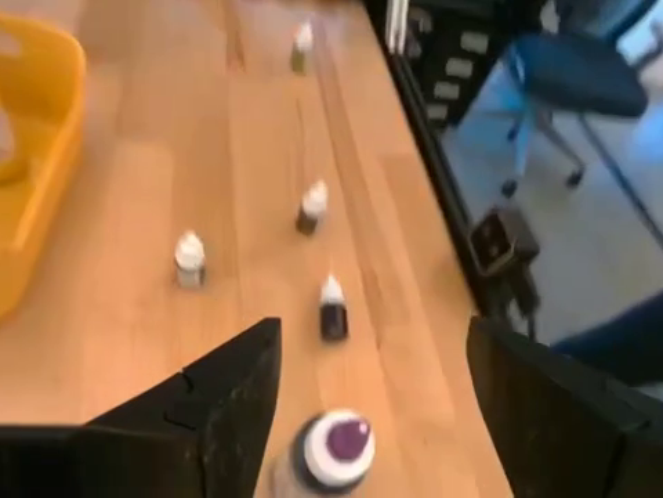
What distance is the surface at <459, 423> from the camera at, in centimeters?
Roughly 30.1 cm.
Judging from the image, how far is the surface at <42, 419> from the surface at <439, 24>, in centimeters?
Roughly 66.6 cm.
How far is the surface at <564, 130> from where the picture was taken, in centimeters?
Roughly 218.2 cm.
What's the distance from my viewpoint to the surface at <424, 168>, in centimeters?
Roughly 45.2 cm.
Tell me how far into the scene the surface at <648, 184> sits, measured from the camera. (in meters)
Roughly 2.102 m.
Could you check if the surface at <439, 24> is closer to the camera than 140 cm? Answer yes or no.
Yes.
